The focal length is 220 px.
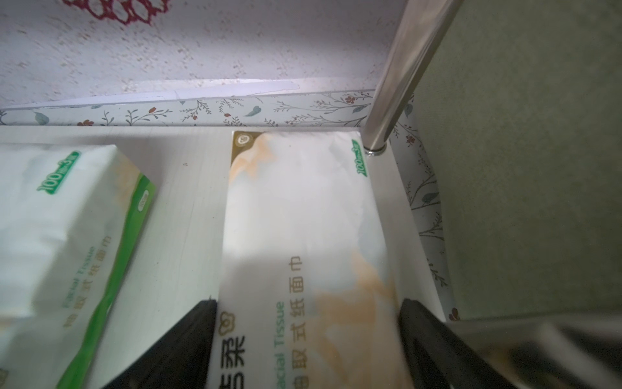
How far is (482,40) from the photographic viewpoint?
12.9 cm

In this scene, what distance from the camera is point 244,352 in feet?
0.272

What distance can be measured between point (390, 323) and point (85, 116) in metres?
0.420

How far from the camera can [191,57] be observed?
32.0cm

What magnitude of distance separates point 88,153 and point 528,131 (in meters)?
0.227

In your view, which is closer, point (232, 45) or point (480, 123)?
point (480, 123)

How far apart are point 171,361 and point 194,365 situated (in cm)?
1.9

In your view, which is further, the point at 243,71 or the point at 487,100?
the point at 243,71

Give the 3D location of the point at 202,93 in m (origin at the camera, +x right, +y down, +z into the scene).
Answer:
(-0.163, -0.140, 0.338)

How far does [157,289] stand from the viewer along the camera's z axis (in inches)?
5.64

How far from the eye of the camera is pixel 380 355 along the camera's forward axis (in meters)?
0.085

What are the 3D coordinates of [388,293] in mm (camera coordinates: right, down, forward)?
(36, 43, 96)

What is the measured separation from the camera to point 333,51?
0.349 metres

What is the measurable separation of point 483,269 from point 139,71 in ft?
1.494

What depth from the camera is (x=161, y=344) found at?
0.066 m

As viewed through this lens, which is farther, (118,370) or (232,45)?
(232,45)

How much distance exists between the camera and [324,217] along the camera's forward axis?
0.367 ft

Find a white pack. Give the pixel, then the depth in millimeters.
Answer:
(302, 208), 113 millimeters
